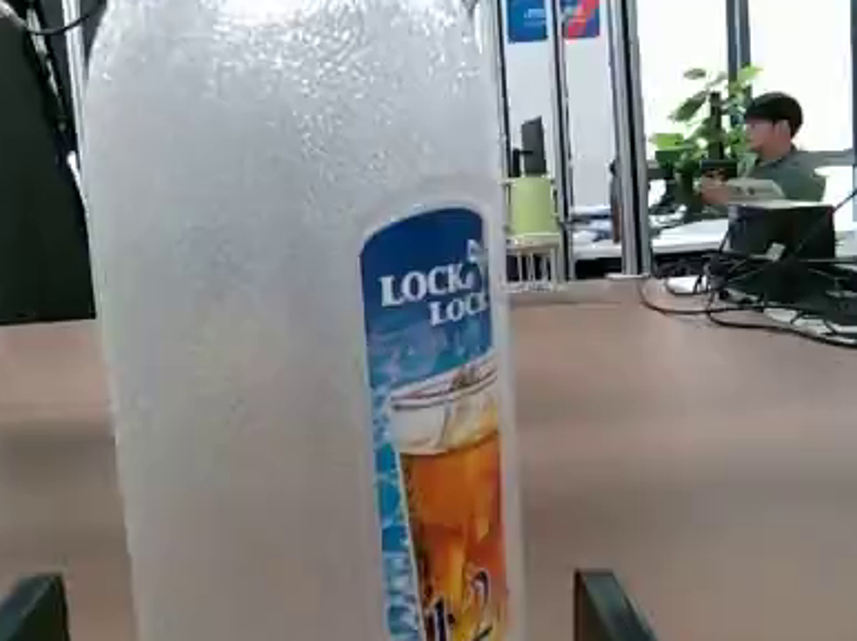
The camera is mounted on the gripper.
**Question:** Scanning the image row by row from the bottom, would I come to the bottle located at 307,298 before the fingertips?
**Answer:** no

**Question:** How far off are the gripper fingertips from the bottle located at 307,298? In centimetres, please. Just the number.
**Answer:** 5.1

